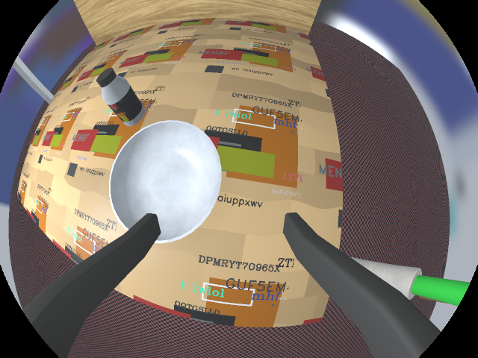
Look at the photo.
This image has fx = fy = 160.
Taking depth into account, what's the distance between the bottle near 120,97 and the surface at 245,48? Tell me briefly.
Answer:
It comes to 31.7 cm.
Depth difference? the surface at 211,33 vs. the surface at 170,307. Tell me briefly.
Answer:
I'd say 17.2 cm.
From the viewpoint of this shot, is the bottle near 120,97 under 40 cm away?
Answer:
Yes
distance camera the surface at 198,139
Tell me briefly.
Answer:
Its depth is about 19.6 cm.
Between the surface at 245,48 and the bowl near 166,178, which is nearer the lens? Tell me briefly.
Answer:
The bowl near 166,178, it seems.
